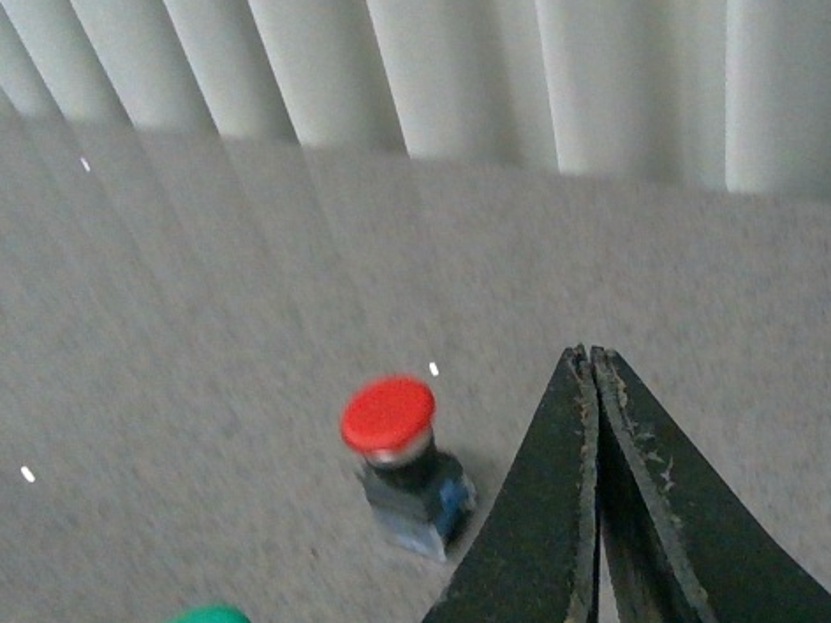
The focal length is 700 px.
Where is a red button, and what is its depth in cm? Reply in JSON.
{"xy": [388, 414], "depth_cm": 27.4}
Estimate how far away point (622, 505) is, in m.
0.08
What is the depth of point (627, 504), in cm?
7.5
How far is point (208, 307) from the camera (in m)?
0.50
